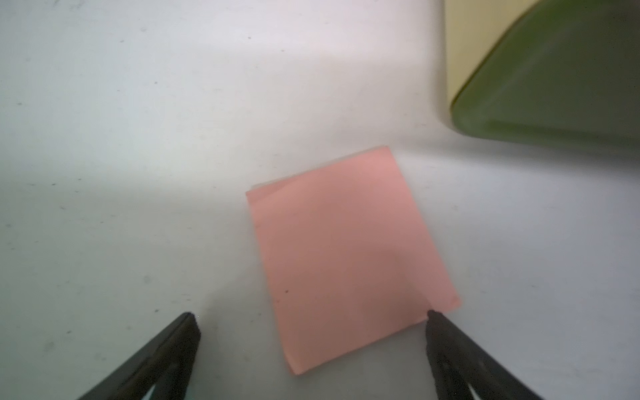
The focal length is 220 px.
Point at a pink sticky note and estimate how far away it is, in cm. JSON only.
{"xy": [358, 278], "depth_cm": 10.1}
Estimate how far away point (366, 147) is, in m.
0.116
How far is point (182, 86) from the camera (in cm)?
12.7
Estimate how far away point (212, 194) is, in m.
0.111
